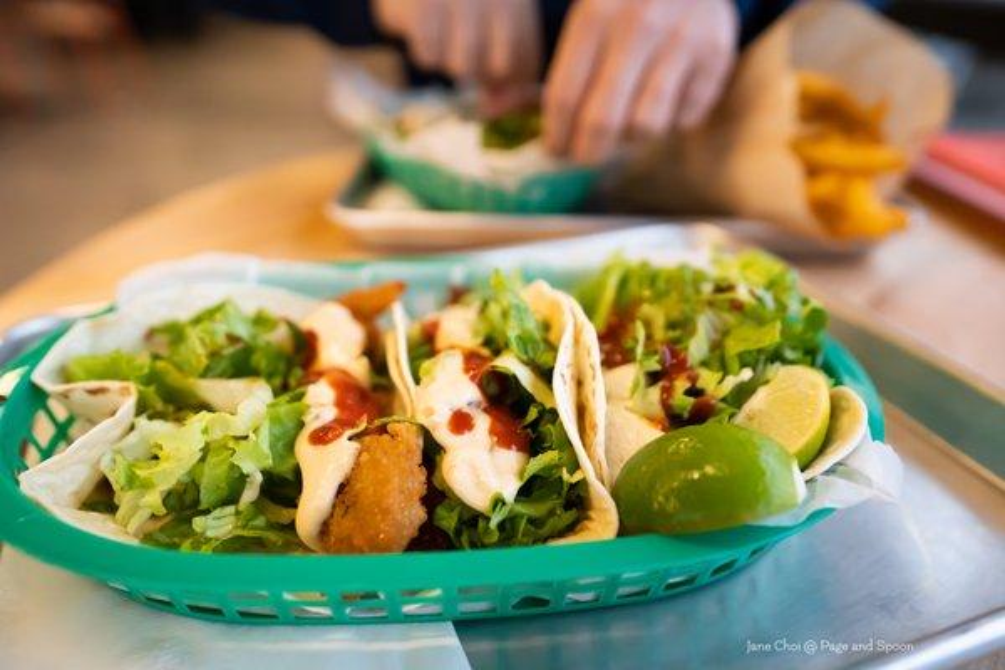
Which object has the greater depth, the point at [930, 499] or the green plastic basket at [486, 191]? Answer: The green plastic basket at [486, 191].
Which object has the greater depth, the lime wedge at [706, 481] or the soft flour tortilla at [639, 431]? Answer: The soft flour tortilla.
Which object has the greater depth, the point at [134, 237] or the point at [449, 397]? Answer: The point at [134, 237].
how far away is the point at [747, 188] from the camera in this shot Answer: Approximately 63.8 centimetres.
